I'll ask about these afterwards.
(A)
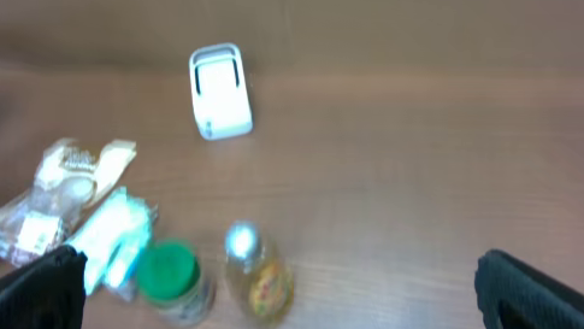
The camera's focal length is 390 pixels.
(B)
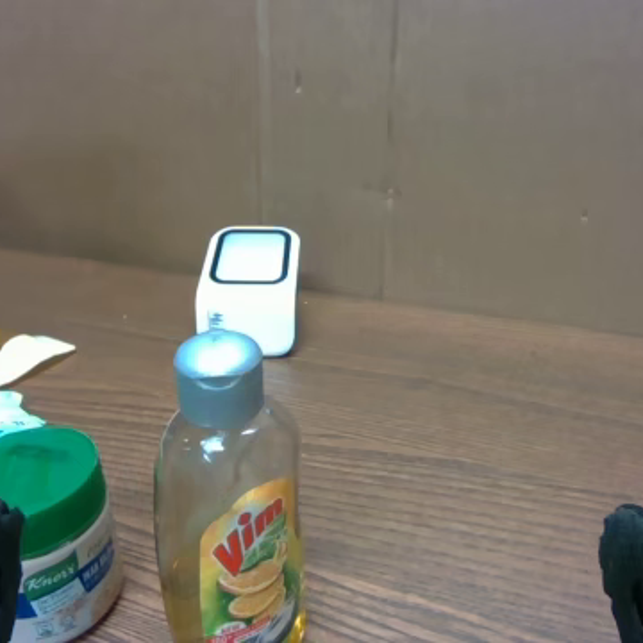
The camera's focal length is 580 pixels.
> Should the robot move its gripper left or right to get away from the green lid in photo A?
Right
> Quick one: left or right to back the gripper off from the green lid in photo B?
Right
